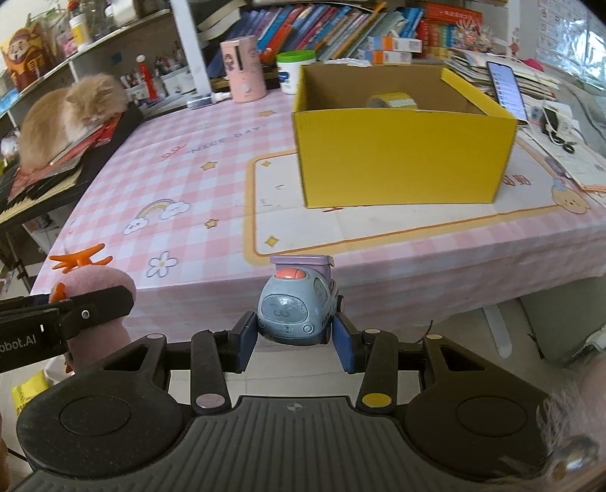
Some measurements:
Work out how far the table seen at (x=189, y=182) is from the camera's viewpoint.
16.3 in

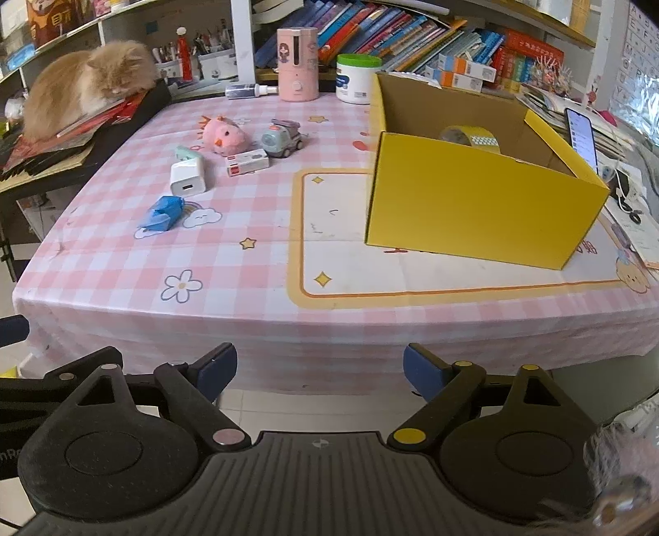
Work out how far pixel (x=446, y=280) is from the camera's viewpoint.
10.9 in

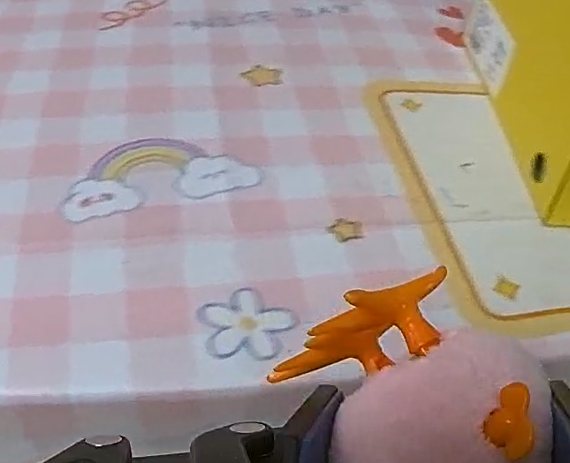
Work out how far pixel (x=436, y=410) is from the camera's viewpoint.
4.6 in

